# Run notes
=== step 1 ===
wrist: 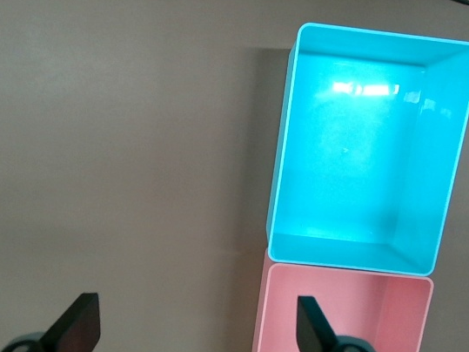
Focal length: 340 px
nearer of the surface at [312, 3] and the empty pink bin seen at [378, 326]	surface at [312, 3]
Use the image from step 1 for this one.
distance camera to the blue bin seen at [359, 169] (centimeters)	56.4
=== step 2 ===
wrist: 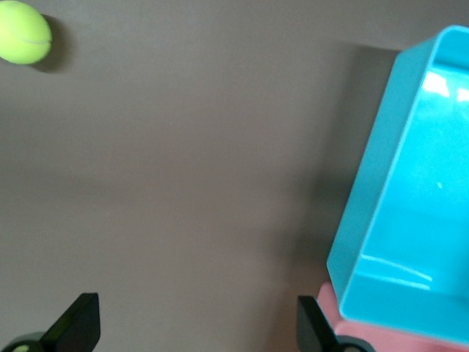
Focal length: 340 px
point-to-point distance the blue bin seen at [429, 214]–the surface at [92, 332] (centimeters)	46.2
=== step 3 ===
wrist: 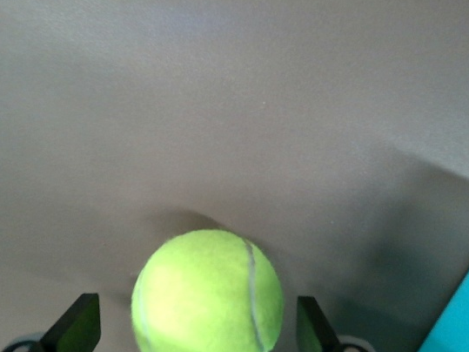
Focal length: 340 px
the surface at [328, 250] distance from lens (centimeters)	17.8
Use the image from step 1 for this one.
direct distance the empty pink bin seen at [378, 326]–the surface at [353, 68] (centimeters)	45.0
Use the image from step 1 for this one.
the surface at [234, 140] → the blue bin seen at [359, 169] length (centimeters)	21.3
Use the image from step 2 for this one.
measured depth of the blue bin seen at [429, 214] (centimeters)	46.6
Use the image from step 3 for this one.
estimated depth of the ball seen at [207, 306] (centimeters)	12.5
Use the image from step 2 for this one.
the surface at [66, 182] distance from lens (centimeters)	45.2
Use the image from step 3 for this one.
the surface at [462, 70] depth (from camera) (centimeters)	16.5
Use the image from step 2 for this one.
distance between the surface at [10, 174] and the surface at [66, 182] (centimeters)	7.9
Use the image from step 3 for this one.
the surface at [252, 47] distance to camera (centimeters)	16.2
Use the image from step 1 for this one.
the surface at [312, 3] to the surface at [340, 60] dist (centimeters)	9.6
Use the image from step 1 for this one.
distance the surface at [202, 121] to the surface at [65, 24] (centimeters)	25.8
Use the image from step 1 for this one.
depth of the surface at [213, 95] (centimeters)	53.5
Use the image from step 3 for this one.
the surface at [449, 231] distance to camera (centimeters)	17.7
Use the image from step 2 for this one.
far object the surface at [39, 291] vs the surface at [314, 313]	surface at [39, 291]
